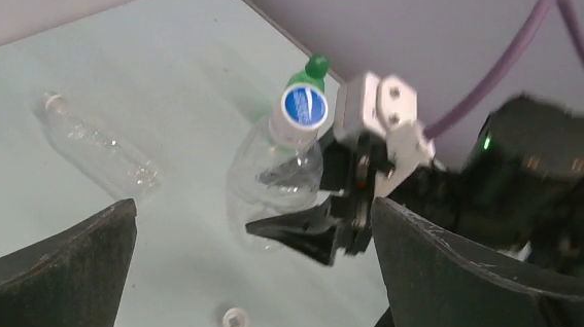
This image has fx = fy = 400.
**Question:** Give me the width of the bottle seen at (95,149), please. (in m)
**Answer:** 0.075 meters

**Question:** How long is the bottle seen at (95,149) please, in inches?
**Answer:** 8.0 inches

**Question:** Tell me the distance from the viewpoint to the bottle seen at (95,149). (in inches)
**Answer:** 22.9 inches

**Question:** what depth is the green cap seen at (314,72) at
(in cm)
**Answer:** 56.7 centimeters

